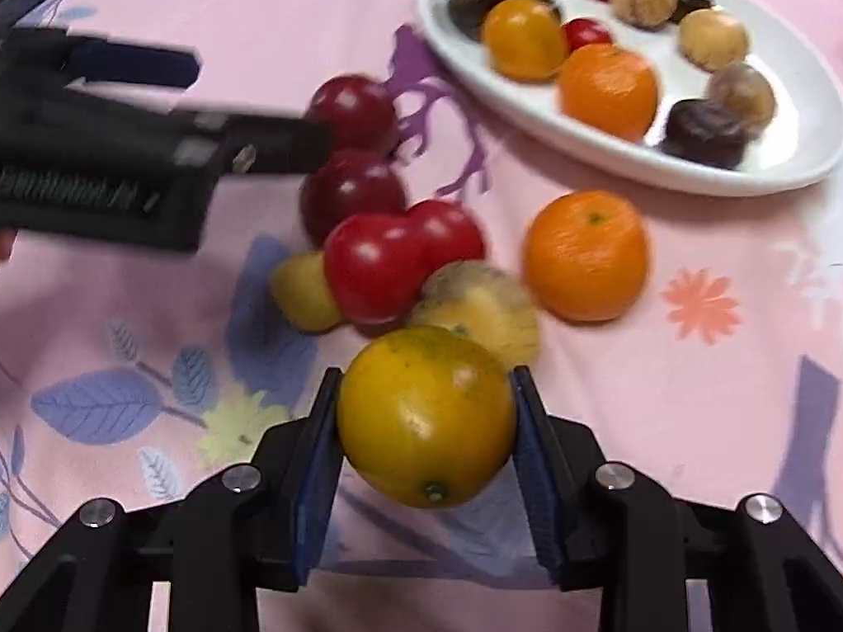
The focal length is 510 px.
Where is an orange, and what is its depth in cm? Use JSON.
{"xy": [586, 248], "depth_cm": 15.2}
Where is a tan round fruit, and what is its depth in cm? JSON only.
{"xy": [476, 300], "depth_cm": 13.8}
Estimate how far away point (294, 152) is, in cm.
13.1
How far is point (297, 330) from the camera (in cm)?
16.9
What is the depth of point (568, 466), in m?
0.081
